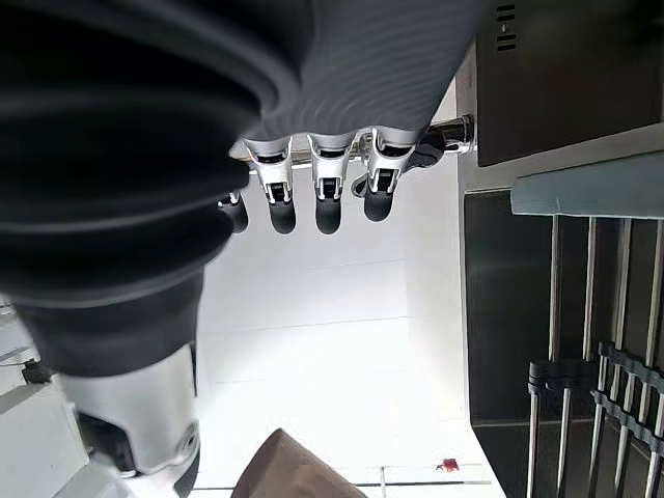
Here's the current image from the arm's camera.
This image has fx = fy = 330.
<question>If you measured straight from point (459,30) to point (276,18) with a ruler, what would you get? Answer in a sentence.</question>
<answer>Point (459,30) and point (276,18) sit about 3.9cm from each other.</answer>
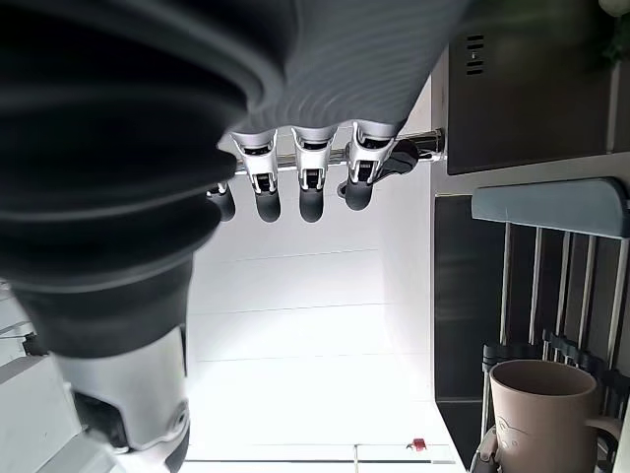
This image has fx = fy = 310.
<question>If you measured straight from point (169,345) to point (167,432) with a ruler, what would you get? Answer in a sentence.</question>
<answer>Point (169,345) and point (167,432) sit about 2.2cm from each other.</answer>
